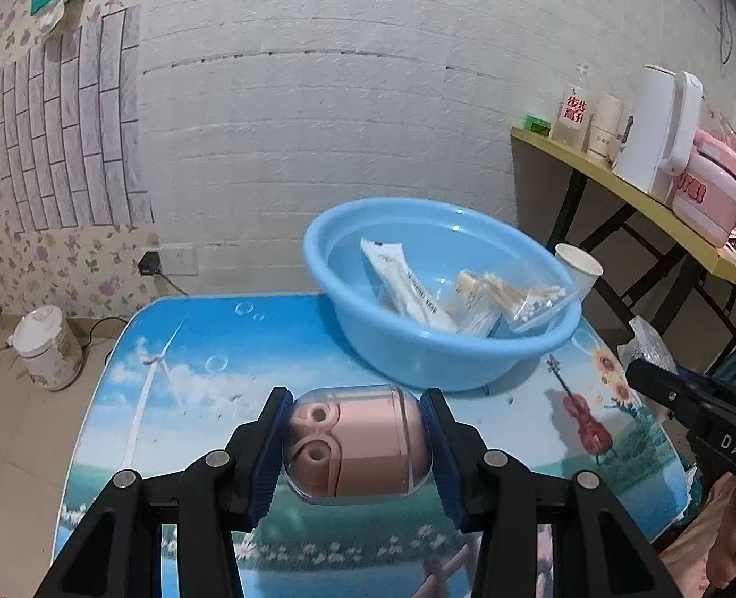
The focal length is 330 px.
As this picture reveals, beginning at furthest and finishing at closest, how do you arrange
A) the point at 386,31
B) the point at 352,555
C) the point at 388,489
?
the point at 386,31
the point at 352,555
the point at 388,489

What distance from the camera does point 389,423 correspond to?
0.313ft

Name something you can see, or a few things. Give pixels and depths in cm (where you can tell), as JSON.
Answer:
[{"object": "long white packet", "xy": [403, 284], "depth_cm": 30.5}, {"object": "blue basin", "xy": [443, 356]}, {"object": "pink capsule-shaped case", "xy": [355, 443], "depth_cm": 9.0}, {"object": "paper cup", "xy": [578, 265]}, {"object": "table", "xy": [188, 372], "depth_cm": 25.8}]

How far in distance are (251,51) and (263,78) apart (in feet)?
0.240

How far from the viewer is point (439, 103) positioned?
632 mm

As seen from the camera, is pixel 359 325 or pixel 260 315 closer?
pixel 359 325

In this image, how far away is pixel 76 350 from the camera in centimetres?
77.0

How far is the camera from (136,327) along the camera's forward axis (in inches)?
11.49

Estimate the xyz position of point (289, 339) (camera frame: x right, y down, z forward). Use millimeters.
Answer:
(-75, 39, 308)

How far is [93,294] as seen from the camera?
2.695 ft

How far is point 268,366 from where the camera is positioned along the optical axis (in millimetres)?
278

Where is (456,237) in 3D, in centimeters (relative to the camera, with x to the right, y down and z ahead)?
(10.8, -7.6, 38.7)

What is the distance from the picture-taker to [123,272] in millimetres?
793

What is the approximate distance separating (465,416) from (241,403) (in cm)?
18.8

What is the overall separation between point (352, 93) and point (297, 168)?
21.5cm

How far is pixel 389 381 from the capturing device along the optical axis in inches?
11.07

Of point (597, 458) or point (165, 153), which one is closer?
point (597, 458)

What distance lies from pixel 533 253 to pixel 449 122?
1.601ft
